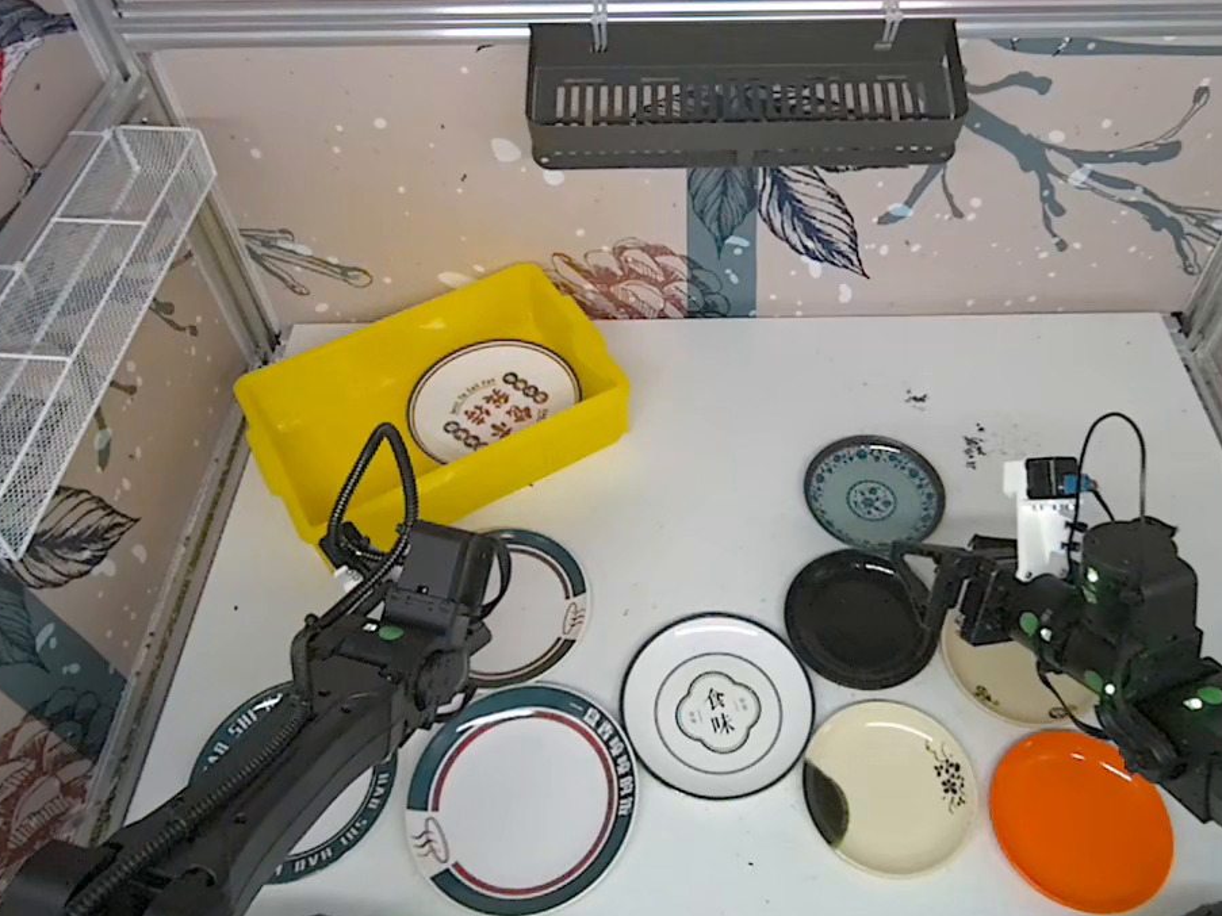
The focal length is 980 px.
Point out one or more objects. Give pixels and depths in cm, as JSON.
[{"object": "white plate red characters", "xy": [468, 399], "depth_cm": 116.2}, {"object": "large green-rimmed striped plate", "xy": [524, 800], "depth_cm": 85.7}, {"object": "black hanging basket", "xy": [605, 94], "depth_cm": 97.5}, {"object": "white plate green clover motif", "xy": [719, 704], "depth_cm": 91.6}, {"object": "cream plate black brushstroke", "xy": [889, 785], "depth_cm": 86.7}, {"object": "orange plate", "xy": [1094, 838], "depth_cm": 83.4}]
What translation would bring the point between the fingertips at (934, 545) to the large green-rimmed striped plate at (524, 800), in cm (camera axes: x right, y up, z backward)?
-34.9, -22.6, -3.2
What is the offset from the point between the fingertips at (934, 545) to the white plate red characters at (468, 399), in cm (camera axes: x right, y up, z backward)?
-46.3, 12.7, -33.7
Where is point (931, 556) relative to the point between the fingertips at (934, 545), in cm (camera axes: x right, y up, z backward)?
-2.3, 0.3, 8.0
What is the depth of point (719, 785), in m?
0.861
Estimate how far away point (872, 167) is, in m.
1.138
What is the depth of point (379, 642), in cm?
62.5
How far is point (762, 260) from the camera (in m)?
1.232
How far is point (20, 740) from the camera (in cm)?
83.8
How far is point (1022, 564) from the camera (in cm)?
73.1
